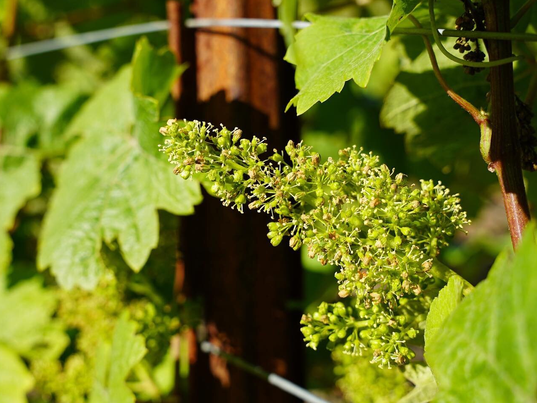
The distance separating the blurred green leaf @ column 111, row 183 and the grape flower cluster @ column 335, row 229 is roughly 143 millimeters.
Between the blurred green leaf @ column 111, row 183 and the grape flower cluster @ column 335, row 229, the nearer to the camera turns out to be the grape flower cluster.
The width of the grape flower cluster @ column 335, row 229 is 61 millimeters.
